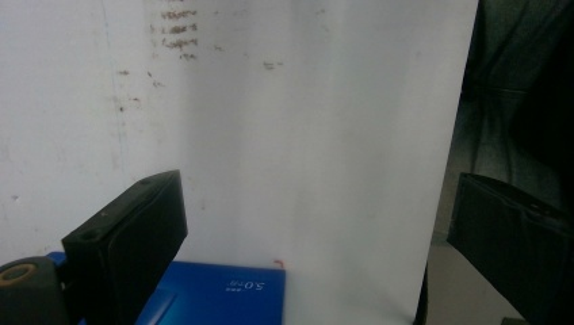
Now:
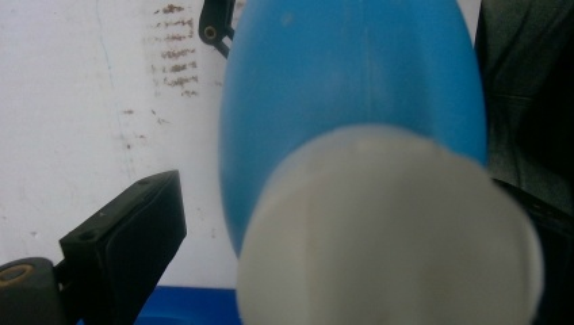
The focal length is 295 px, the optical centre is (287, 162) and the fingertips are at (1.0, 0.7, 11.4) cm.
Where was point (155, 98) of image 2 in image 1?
[152, 59]
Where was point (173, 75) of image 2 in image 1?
[173, 36]
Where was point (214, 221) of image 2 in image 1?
[205, 192]
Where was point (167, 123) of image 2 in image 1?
[162, 87]
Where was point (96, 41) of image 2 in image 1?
out of view
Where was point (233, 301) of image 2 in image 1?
[222, 276]
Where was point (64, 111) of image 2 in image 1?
[55, 68]
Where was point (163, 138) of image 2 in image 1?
[157, 102]
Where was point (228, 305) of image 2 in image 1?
[216, 280]
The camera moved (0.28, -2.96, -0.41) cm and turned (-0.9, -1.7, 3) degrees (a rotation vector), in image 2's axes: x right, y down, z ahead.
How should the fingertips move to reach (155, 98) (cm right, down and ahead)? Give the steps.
In image 1: (152, 59)
Lens distortion: small
With the camera's turn undone = (152, 59) rotated by (0.9, 1.7, -3) degrees = (156, 62)
Parallax in y = 62 - 98 = -36 px
Pixels from centre = 62 - 162 = -100 px
Depth = (focal length × move down - pixels from centre × move ahead) / parallax = (295 × (-2.96) - (-100) × (-0.41)) / (-36) = (-873.2 - 41) / (-36) = -914.2 / (-36) = 25.4 cm
Right of the camera ≈ -11.5 cm
Down from the camera ≈ -5.6 cm
Offset = (right, down, depth) - fingertips = (-11.5, -5.6, 25.4) - (1.0, 0.7, 11.4) = (-12.5, -6.3, 14.0) cm
Between the fingers? no
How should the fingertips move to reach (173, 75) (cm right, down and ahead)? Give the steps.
In image 1: (173, 36)
Lens distortion: small
With the camera's turn undone = (173, 36) rotated by (0.9, 1.7, -3) degrees = (176, 38)
Parallax in y = 38 - 75 = -37 px
Pixels from centre = 38 - 162 = -124 px
Depth = (focal length × move down - pixels from centre × move ahead) / parallax = (295 × (-2.96) - (-124) × (-0.41)) / (-37) = (-873.2 - 50.84) / (-37) = -924.04 / (-37) = 25.0 cm
Right of the camera = (x - centre x) × depth / focal length = (173 - 287) × 25.0 / 295 = -9.7 cm
Down from the camera = (y - centre y) × depth / focal length = (75 - 162) × 25.0 / 295 = -7.4 cm
Offset = (right, down, depth) - fingertips = (-9.7, -7.4, 25.0) - (1.0, 0.7, 11.4) = (-10.7, -8.1, 13.6) cm
Between the fingers? no
